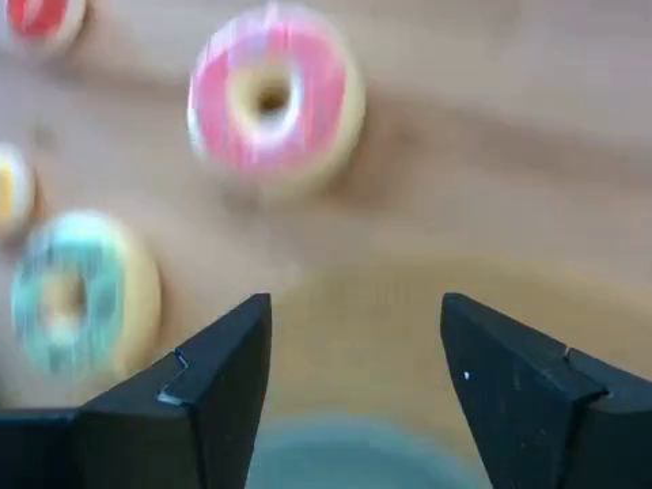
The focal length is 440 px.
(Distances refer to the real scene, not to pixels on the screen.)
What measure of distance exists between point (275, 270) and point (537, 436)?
161 mm

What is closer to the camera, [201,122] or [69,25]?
[201,122]

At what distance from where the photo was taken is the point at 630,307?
17.6cm

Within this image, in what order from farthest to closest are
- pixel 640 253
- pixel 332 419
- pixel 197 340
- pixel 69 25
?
pixel 69 25 > pixel 332 419 > pixel 640 253 > pixel 197 340

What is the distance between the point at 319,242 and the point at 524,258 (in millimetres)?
91

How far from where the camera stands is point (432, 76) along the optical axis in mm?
202

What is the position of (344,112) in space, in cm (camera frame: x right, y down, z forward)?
(0.8, -5.9, 19.7)

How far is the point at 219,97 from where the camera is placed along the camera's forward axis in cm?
20.7

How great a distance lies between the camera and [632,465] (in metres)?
0.051

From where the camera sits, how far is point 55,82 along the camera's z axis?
0.270m

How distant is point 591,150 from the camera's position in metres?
0.184

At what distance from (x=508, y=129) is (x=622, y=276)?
0.076 metres

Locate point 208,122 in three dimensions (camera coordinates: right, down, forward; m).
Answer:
(-0.055, -0.057, 0.208)

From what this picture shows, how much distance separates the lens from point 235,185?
0.746ft

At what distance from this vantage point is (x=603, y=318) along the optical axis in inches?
7.02

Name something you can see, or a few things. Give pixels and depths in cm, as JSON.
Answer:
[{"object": "pink donut", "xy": [276, 103], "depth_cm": 21.3}]

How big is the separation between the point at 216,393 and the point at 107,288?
18.5 cm
